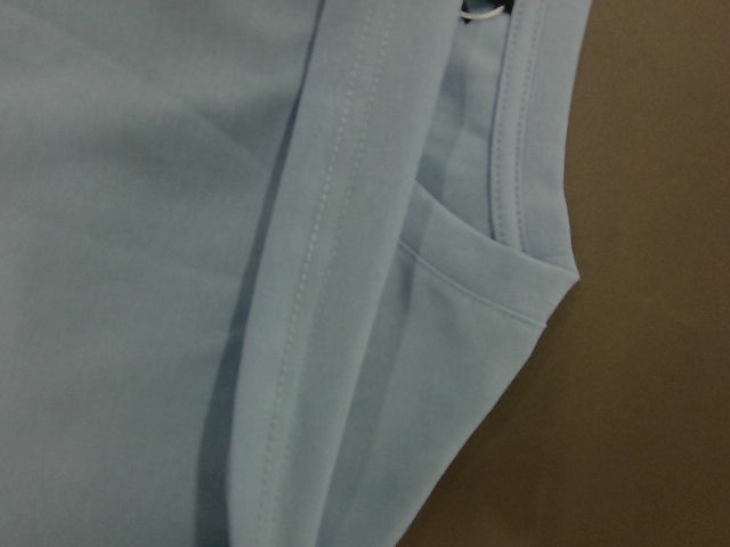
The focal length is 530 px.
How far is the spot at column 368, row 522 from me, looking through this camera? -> Close to 6.0 inches.
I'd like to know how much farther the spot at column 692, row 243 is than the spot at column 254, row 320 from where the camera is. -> Around 1.0 inches deeper.
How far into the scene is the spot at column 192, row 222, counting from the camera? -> 5.8 inches.
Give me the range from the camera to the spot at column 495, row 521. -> The spot at column 495, row 521 sits about 6.3 inches away.
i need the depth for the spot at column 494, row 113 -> It's roughly 6.4 inches from the lens.
